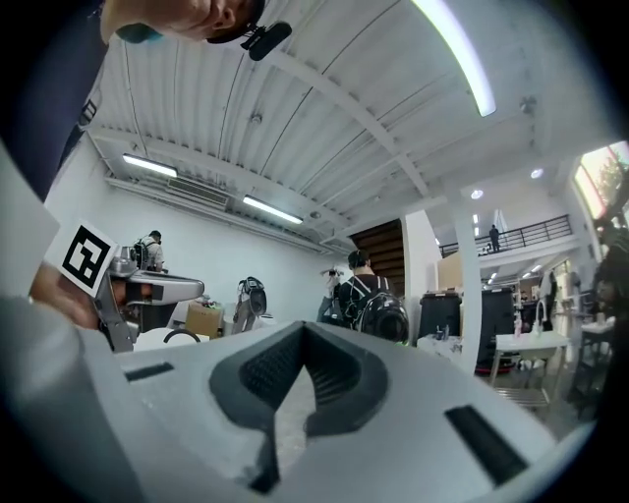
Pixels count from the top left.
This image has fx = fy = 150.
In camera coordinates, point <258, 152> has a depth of one hundred seventy-six centimetres.
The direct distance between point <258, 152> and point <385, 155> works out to one hundred sixty-five centimetres.
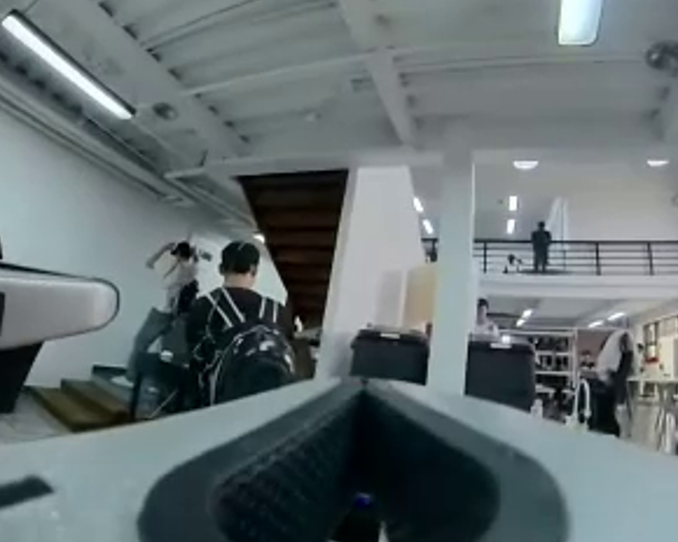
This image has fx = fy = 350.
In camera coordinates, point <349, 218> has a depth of two hundred seventy-eight centimetres.
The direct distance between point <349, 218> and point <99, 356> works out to three hundred seventeen centimetres.
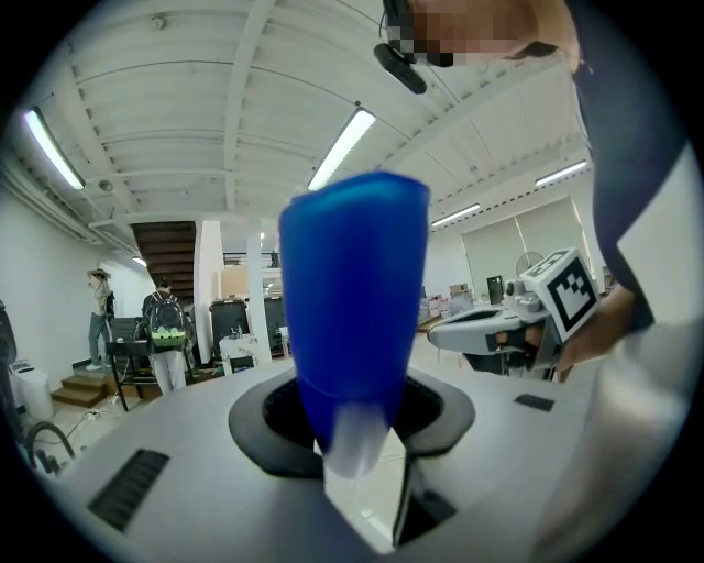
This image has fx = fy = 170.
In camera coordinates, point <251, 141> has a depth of one hundred thirty-one centimetres.
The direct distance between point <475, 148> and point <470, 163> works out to thirty-two centimetres.
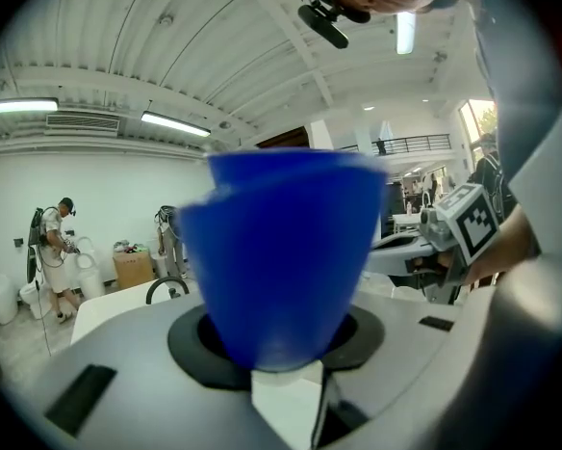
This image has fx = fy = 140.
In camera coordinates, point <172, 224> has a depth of one hundred ninety-six centimetres.
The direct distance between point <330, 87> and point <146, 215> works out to three hundred ninety-nine centimetres.
